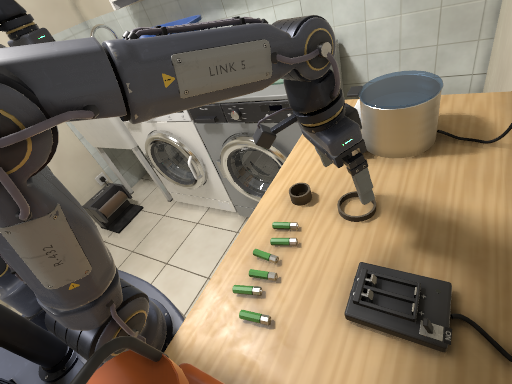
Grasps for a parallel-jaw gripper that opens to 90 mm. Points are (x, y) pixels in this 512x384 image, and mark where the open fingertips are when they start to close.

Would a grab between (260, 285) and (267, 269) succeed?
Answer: Yes

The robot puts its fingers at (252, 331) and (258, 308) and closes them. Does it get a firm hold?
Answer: Yes

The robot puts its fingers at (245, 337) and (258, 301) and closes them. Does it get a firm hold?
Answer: Yes

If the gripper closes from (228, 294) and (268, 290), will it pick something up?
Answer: Yes

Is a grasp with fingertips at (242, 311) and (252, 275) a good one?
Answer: No

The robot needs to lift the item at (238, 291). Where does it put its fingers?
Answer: [[245, 301], [250, 282]]

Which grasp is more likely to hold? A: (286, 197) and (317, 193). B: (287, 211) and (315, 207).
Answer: A

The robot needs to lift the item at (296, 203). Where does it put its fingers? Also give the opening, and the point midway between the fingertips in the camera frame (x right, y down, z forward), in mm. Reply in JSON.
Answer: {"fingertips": [[286, 200], [316, 192]], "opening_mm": 65, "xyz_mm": [94, 10, 609]}

